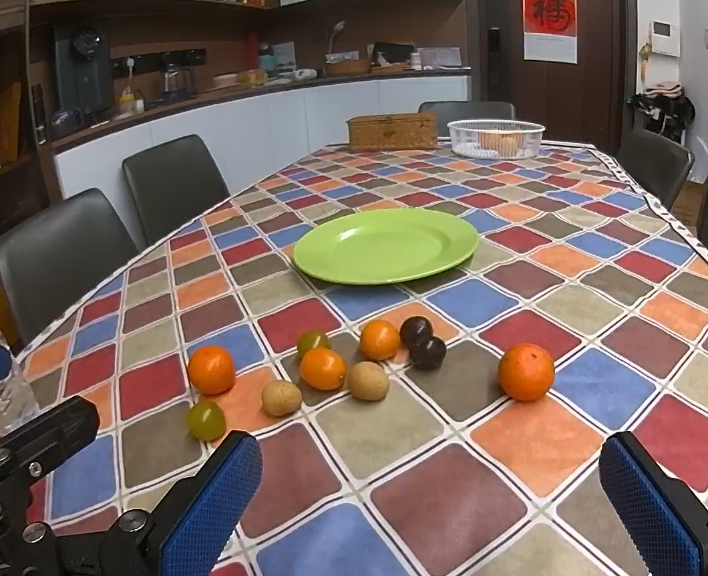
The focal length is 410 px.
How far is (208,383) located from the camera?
29.8 cm

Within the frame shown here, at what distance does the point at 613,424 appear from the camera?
223 millimetres

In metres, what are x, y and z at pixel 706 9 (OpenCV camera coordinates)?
(1.619, -1.461, 1.102)

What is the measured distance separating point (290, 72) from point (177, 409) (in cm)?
236.6

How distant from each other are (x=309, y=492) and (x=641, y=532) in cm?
19.4

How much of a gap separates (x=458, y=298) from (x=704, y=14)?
2.242 meters

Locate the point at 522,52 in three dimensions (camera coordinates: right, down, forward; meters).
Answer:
(0.945, -1.454, 2.051)

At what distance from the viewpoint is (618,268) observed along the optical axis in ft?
1.327

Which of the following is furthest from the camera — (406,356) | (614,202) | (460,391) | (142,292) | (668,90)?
(668,90)

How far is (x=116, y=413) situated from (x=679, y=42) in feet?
9.129

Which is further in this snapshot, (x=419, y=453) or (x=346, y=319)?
(x=346, y=319)

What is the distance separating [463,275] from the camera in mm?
430

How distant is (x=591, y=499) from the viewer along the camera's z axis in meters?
0.180

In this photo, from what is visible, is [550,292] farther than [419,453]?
Yes

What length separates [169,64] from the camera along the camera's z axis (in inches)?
63.83

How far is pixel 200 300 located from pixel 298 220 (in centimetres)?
24.6

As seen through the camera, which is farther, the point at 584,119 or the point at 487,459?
the point at 584,119

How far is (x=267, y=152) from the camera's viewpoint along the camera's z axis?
185.2 cm

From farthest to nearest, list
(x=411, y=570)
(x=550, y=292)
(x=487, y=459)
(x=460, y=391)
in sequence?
(x=550, y=292) → (x=460, y=391) → (x=487, y=459) → (x=411, y=570)

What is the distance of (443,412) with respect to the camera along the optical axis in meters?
0.263

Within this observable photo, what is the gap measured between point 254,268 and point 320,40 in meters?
2.257

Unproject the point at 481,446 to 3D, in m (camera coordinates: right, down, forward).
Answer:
(0.077, 0.099, 0.233)

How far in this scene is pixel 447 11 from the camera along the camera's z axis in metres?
1.926
